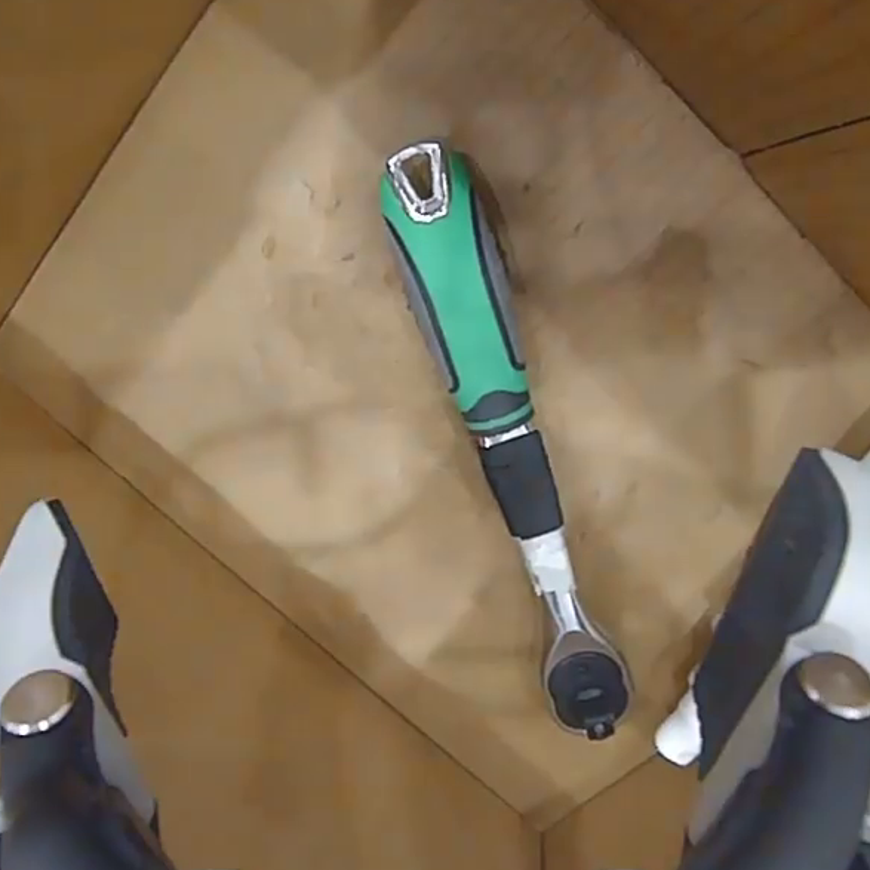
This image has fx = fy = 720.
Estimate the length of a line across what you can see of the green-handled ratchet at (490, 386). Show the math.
Actual size ≈ 20.4 cm
Opposite edges: (410, 144), (607, 735)
Size in the image = √((607 − 410)² + (735 − 144)²) = 623 px
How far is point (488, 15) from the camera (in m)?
0.207
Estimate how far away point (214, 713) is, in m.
0.221
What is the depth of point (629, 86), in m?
0.209
